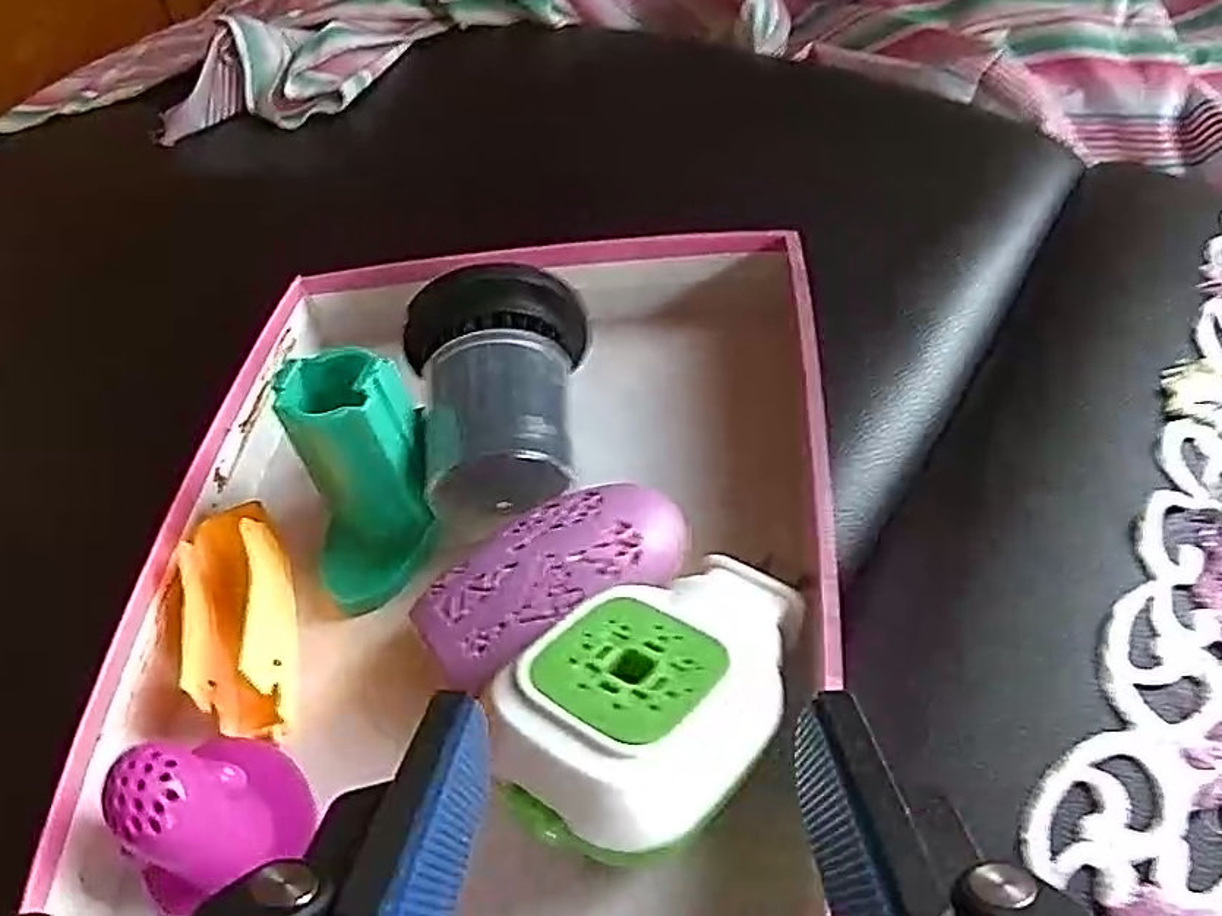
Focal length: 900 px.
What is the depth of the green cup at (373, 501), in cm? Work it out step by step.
Physical size: about 7.2 cm
Opposite edges: (328, 349), (400, 592)
Size in the image = sqrt((400 - 328)^2 + (592 - 349)^2) = 253 px
Distance from the camera = focal length * physical size / size in the image = 900 * 7.2 / 253 = 25.6 cm
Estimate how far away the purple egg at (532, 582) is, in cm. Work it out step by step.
Physical size: about 7.1 cm
Opposite edges: (425, 644), (672, 502)
Size in the image = sqrt((672 - 425)^2 + (644 - 502)^2) = 285 px
Distance from the camera = focal length * physical size / size in the image = 900 * 7.1 / 285 = 22.4 cm
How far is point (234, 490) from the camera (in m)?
0.280
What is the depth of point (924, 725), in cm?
21.0
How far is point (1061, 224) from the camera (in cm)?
34.4
